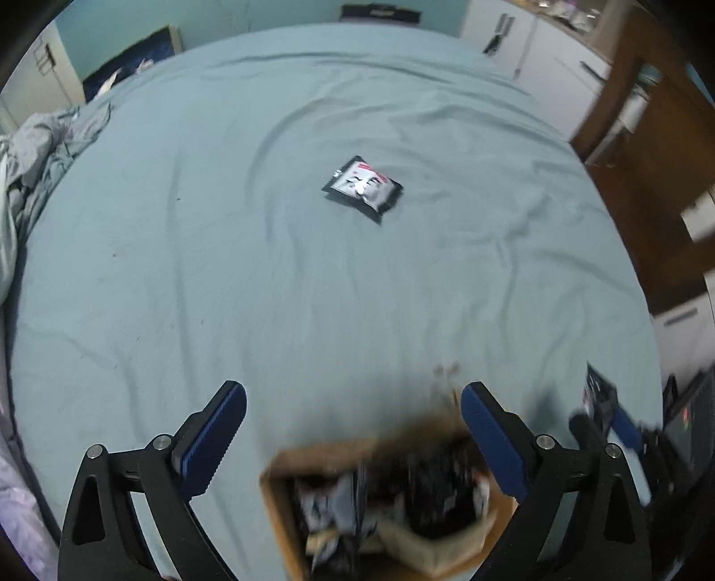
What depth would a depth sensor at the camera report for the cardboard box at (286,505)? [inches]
5.7
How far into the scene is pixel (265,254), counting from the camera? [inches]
9.8
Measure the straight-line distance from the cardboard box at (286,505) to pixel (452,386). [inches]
6.7
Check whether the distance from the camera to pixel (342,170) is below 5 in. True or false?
false
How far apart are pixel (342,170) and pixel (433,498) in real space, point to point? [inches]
12.0
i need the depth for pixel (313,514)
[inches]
5.7
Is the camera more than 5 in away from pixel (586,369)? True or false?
true
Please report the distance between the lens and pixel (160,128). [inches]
11.9
